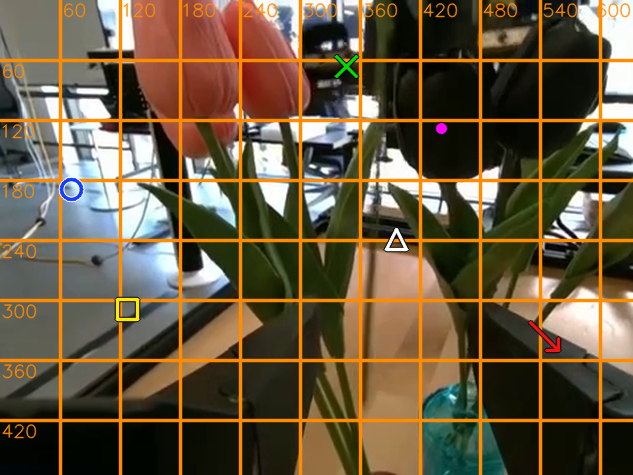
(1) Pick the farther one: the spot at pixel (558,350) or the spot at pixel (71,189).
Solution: The spot at pixel (71,189).
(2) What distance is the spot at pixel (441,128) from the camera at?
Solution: 17.4 centimeters.
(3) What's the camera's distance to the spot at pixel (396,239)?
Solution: 81.8 centimeters.
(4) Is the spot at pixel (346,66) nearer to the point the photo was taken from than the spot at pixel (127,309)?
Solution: Yes.
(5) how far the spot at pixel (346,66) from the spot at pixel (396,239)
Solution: 56.3 centimeters.
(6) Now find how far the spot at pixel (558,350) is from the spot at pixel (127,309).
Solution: 239.7 centimeters.
